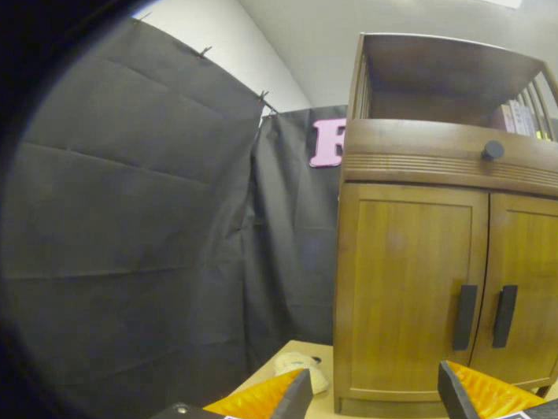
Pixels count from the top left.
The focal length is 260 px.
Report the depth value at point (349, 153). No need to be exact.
Roughly 20 inches.
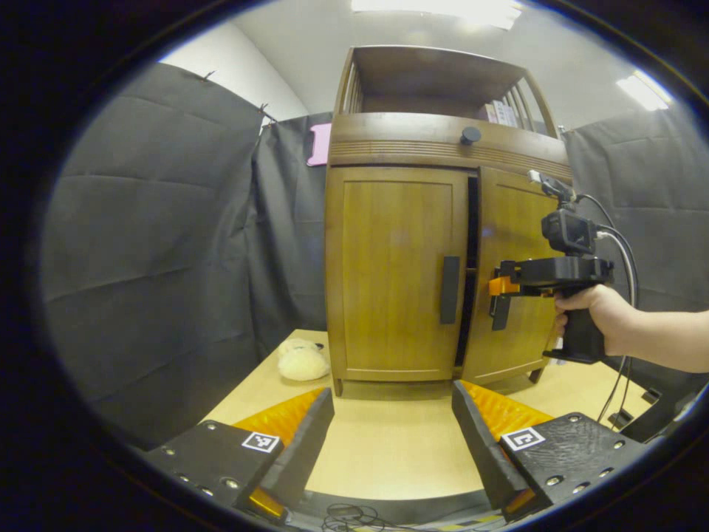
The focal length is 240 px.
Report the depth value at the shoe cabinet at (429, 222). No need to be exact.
Roughly 19 inches.
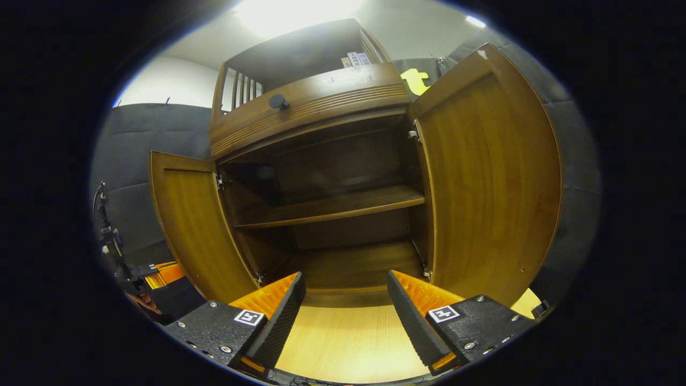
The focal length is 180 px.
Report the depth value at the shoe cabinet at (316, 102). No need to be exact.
Roughly 13 inches.
